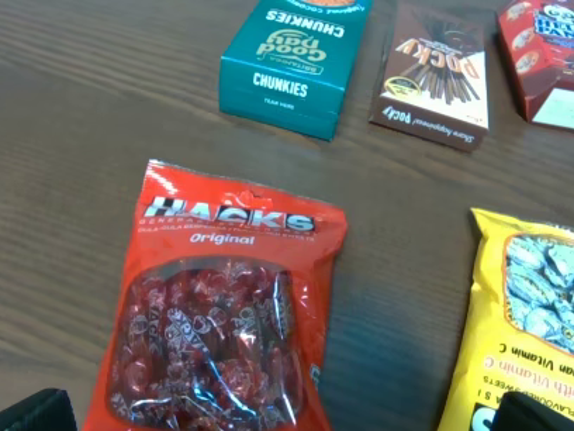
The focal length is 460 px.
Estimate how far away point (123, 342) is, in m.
0.179
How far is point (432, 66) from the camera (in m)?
0.331
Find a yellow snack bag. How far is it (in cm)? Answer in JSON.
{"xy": [562, 335], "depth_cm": 21.1}
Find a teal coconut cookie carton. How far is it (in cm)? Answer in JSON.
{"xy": [286, 64], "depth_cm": 27.7}
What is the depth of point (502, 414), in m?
0.091
